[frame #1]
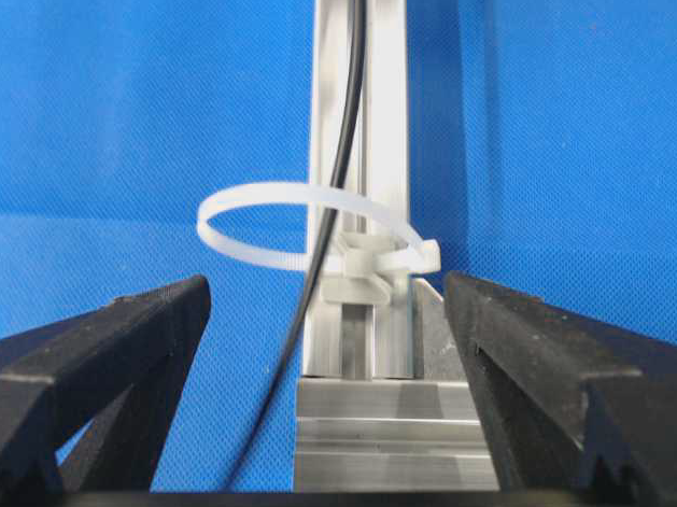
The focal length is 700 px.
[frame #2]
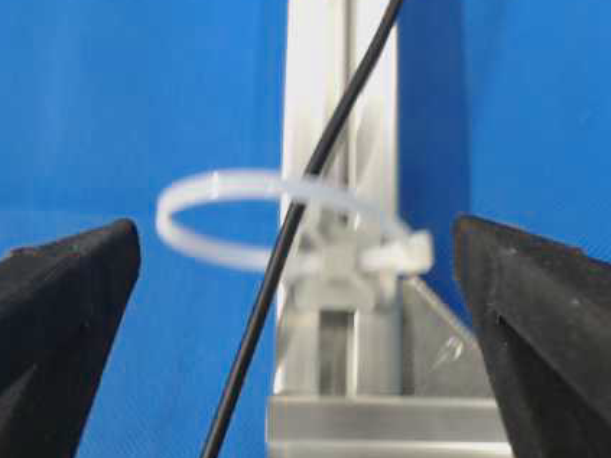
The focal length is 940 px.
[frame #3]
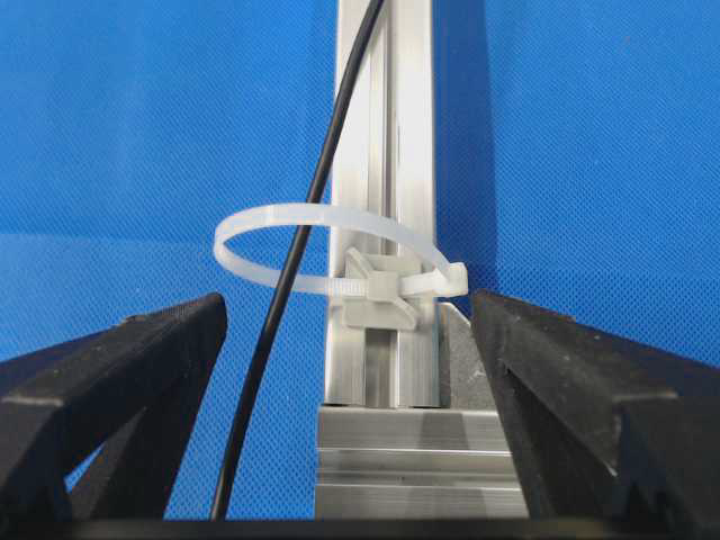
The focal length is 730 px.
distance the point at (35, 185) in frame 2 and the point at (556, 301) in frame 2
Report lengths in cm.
19.2 cm.
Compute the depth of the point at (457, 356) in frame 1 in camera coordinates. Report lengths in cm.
18.8 cm.
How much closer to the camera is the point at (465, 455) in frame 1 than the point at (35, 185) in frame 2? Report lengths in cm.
9.1 cm.
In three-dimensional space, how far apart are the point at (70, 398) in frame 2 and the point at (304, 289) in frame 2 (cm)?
9.5 cm.
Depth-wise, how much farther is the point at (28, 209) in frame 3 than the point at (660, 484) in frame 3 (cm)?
16.2 cm.
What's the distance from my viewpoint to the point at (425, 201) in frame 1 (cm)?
23.3 cm.
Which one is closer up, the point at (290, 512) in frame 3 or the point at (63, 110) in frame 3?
The point at (290, 512) in frame 3.
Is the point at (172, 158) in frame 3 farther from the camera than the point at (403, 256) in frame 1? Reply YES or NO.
YES.
